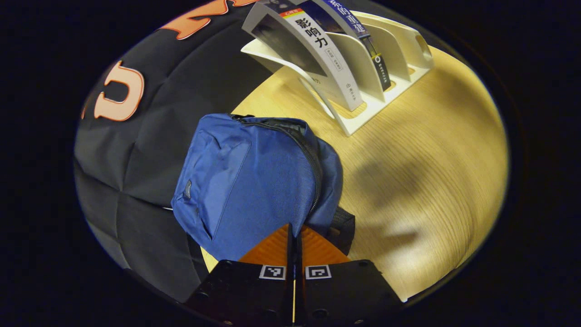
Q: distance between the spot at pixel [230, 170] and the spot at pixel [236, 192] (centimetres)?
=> ~5 centimetres
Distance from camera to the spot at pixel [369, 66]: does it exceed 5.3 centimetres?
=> yes
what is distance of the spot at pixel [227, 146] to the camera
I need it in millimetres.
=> ~273 millimetres
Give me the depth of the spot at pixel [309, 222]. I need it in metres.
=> ~0.14 metres
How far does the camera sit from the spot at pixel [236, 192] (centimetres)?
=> ~23 centimetres
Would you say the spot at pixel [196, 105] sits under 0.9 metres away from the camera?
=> yes
